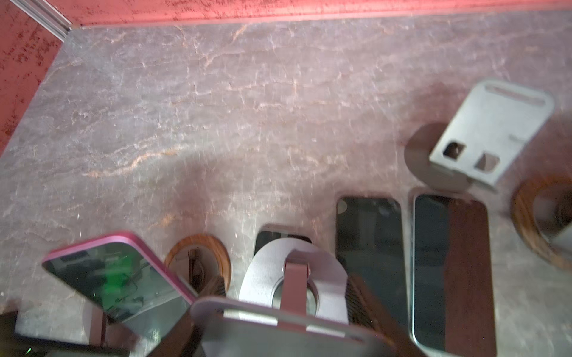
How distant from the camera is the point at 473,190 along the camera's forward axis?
23.1 cm

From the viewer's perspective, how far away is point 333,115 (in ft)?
0.945

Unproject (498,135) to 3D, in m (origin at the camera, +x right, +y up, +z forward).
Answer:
(0.192, 0.031, 0.178)

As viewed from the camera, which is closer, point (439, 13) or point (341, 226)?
point (341, 226)

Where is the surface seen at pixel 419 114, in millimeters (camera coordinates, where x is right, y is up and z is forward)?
(182, 72, 267)

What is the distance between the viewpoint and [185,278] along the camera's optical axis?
23.2 centimetres

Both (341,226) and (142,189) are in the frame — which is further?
(142,189)

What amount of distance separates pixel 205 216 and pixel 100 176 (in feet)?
0.670

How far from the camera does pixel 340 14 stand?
1.108 ft

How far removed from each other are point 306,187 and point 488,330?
217 millimetres

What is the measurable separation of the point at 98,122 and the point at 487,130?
0.550m

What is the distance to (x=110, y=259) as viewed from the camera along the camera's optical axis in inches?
5.82

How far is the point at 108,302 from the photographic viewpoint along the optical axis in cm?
17.2

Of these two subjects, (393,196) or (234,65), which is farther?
(234,65)

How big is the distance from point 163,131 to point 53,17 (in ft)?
1.471

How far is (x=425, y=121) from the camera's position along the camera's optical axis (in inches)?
10.34

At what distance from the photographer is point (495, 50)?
0.273 m
